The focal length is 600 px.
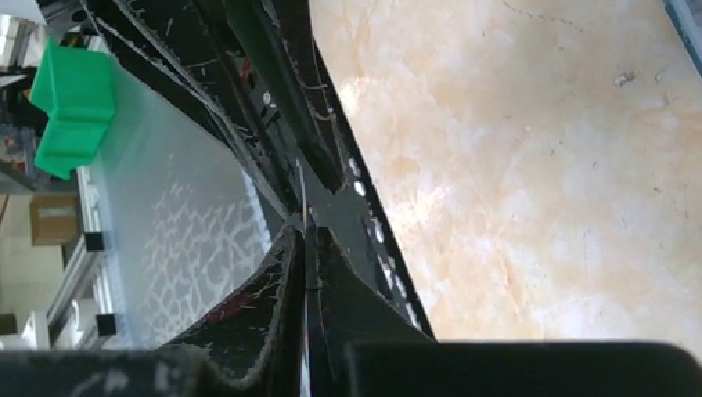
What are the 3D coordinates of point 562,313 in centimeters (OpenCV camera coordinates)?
(9.8, 5.3, 28.5)

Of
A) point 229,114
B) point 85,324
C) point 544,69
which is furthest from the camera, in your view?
point 85,324

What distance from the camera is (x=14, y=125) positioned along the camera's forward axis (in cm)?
319.9

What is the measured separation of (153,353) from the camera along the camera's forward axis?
1.35 inches

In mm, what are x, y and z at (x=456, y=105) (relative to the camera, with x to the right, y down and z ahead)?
(58, -52, 333)

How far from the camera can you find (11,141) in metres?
3.27

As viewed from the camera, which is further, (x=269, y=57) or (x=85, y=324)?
(x=85, y=324)

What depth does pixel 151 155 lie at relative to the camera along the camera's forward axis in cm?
68.5

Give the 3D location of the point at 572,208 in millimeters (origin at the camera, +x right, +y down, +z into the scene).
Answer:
(101, 4, 280)

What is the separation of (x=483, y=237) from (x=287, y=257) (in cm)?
22.0

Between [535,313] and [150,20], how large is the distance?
23.4cm

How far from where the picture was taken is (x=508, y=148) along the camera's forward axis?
307 mm

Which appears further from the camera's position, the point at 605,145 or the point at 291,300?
the point at 605,145

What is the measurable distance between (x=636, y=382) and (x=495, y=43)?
298mm

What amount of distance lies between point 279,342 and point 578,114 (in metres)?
0.23

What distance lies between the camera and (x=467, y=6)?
32.6 cm

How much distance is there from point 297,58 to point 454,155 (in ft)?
0.65

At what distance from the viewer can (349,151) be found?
0.41 m

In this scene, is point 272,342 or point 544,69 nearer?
point 272,342

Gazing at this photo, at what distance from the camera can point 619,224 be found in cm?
26.3

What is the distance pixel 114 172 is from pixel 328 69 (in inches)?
18.61

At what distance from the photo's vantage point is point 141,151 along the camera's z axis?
2.318ft

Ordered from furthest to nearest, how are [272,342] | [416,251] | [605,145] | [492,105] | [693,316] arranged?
[416,251]
[492,105]
[605,145]
[693,316]
[272,342]
